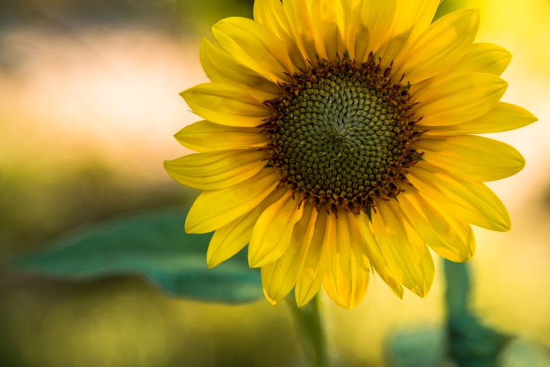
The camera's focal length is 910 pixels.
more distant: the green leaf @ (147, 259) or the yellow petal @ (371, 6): the green leaf
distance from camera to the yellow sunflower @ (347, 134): 13.5 in
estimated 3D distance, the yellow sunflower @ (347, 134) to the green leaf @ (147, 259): 3.9 in
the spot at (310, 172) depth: 13.4 in
